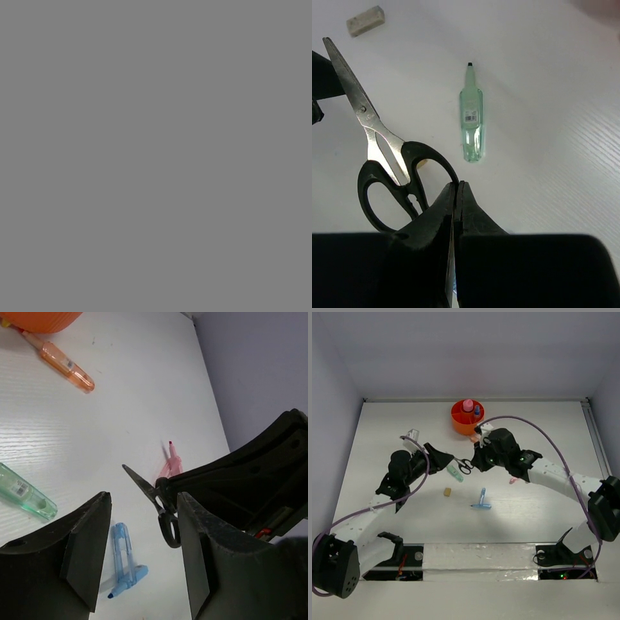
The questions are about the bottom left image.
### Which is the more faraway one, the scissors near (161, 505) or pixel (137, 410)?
pixel (137, 410)

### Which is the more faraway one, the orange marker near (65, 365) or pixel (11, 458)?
orange marker near (65, 365)

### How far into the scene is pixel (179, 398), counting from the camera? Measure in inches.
23.4

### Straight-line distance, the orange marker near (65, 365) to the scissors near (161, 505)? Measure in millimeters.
252

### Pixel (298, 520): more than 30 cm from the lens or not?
No.

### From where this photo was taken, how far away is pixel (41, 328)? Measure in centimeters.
30.5

